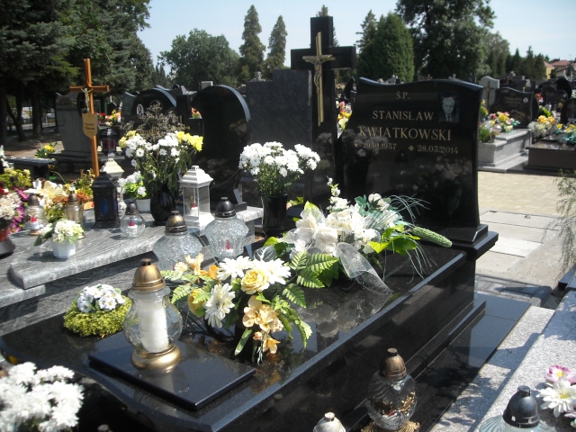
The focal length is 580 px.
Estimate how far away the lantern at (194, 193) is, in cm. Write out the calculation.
Endpoints: (195, 165), (197, 227)
Real span ~ 35.9 cm
Span in pixels = sqrt((197 - 195)**2 + (227 - 165)**2) = 62 px
Distance from the camera = focal length * real span / span in pixels = 580 * 35.9 / 62 = 335.8 cm
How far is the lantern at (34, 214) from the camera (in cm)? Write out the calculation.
Endpoints: (28, 197), (39, 230)
Real span ~ 19.0 cm
Span in pixels = sqrt((39 - 28)**2 + (230 - 197)**2) = 35 px
Distance from the camera = focal length * real span / span in pixels = 580 * 19.0 / 35 = 314.9 cm
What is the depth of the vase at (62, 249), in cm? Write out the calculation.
Endpoints: (52, 249), (76, 249)
Real span ~ 11.1 cm
Span in pixels = 76 - 52 = 24 px
Distance from the camera = focal length * real span / span in pixels = 580 * 11.1 / 24 = 268.2 cm
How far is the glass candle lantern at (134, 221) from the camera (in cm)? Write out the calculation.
Endpoints: (132, 201), (132, 238)
Real span ~ 19.8 cm
Span in pixels = 238 - 201 = 37 px
Distance from the camera = focal length * real span / span in pixels = 580 * 19.8 / 37 = 310.4 cm
